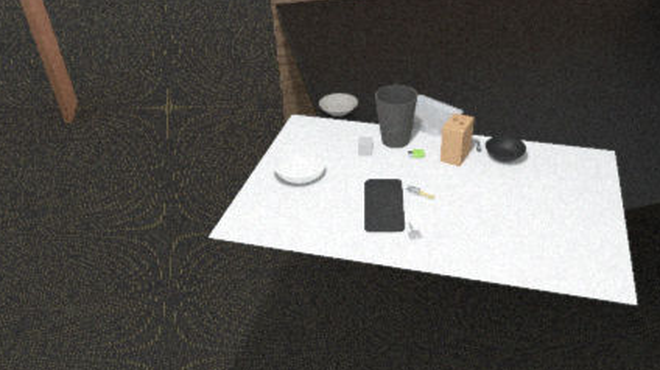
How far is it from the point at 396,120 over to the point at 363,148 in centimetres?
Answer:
8.4cm.
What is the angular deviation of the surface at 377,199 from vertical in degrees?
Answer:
90°.
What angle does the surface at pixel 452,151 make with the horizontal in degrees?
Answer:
89°.
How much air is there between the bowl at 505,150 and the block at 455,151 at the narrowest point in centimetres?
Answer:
2.7cm.
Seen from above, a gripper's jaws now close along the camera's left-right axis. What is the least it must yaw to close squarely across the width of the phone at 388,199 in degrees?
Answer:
5°.
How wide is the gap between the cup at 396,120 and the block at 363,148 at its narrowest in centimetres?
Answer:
2.2cm.
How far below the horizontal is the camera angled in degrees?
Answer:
37°.
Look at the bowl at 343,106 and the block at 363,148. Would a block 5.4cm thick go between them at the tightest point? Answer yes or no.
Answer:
Yes.
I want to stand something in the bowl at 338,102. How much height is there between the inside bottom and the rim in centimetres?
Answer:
1.7cm.
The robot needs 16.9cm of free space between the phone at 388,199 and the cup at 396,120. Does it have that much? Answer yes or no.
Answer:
No.
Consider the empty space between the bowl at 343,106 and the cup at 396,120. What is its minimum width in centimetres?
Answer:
9.9cm.
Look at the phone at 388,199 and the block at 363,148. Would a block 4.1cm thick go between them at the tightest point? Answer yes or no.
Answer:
Yes.
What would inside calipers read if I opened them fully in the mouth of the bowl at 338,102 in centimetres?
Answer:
7.9cm.
